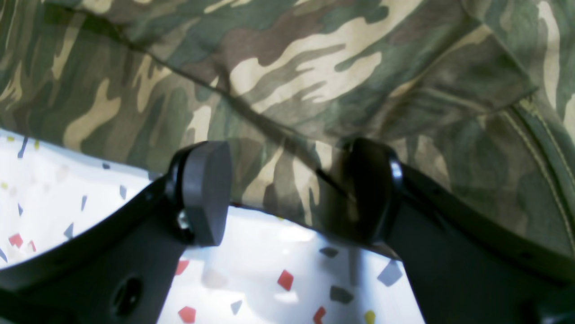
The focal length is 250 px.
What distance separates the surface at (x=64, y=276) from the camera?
4.7 centimeters
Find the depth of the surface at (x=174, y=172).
7.8 centimeters
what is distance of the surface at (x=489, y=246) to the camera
5.2 centimeters
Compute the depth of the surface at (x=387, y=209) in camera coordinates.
8.0 centimeters
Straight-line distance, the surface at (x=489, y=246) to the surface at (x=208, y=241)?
8.0 centimeters
